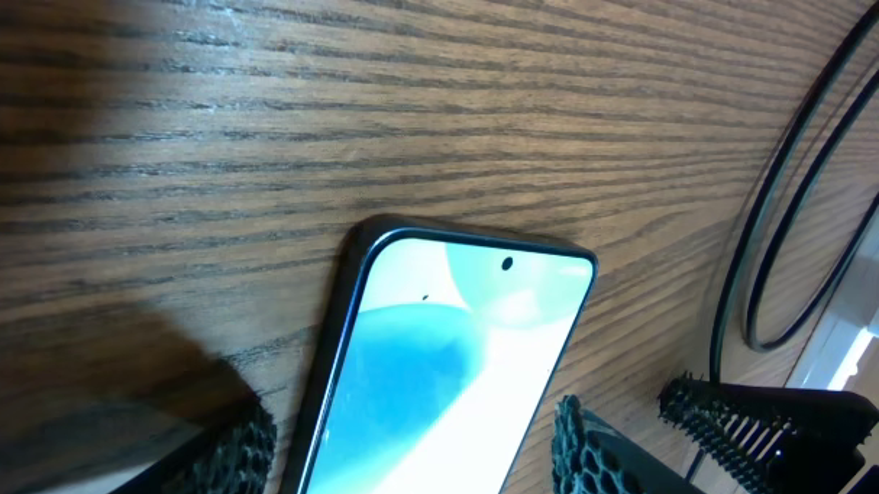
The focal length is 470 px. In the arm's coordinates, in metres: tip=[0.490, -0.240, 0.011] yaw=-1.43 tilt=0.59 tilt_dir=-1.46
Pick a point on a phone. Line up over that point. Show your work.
Phone: pixel (459, 297)
Where the gripper would land: (382, 392)
Gap right in the picture ≈ 0.020 m
Gap up in the picture ≈ 0.018 m
Picture right, in the arm's axes = (cos(yaw), sin(yaw)) = (cos(-1.43), sin(-1.43)) = (0.140, -0.990)
Picture up, in the arm's axes = (-sin(yaw), cos(yaw)) = (0.990, 0.140)
Move = gap right * picture right + gap up * picture up = 0.020 * (0.140, -0.990) + 0.018 * (0.990, 0.140) = (0.021, -0.017) m
New position = tip + move = (0.490, -0.240) + (0.021, -0.017) = (0.511, -0.257) m
Length of the move = sqrt(0.021^2 + (-0.017)^2) = 0.027 m
Lined up before the move (within 0.02 m)? 0.027 >= 0.02, so no
